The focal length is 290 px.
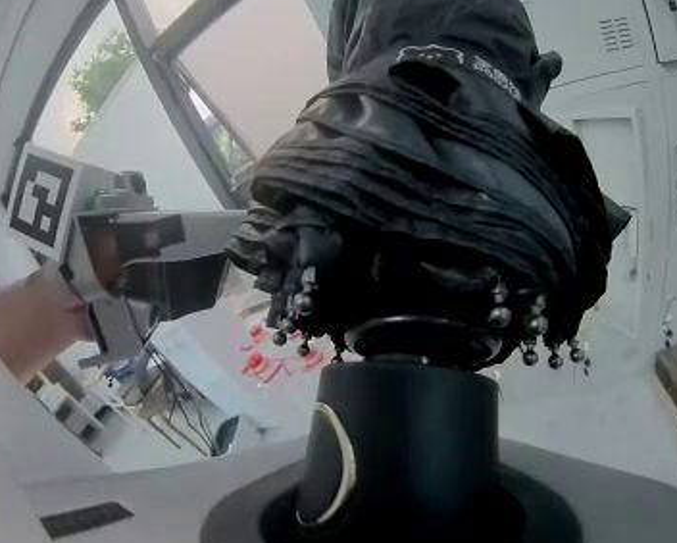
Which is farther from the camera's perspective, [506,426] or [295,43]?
[295,43]

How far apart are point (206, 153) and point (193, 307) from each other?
145.4 cm

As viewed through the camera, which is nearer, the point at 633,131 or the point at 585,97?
the point at 633,131

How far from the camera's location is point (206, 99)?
1420 millimetres

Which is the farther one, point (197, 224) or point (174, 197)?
point (174, 197)

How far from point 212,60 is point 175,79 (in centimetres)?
21.1

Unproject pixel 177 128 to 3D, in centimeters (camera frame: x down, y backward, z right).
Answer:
(-72.0, -139.0, -84.9)

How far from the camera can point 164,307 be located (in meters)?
0.236

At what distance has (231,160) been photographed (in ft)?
5.029

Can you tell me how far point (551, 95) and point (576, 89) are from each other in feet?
0.181

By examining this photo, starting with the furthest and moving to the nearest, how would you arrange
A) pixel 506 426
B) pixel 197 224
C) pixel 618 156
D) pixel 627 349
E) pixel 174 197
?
pixel 174 197, pixel 506 426, pixel 627 349, pixel 618 156, pixel 197 224

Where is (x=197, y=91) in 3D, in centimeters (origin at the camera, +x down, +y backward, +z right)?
(-93.7, -140.4, -78.8)

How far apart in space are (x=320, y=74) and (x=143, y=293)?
1.342 meters

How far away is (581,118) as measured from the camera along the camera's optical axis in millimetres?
305

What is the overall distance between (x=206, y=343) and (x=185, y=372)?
11.18 inches

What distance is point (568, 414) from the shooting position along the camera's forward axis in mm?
726

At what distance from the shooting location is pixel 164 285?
22.5 centimetres

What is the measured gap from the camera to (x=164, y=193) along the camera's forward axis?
5.368 feet

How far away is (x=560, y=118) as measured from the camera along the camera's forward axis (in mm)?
342

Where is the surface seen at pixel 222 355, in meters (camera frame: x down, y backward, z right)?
(0.373, -1.308, -0.537)

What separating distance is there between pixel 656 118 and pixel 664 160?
9.9 cm

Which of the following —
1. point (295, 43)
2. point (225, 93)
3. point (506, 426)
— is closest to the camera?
point (506, 426)

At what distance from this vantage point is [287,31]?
1.144 m
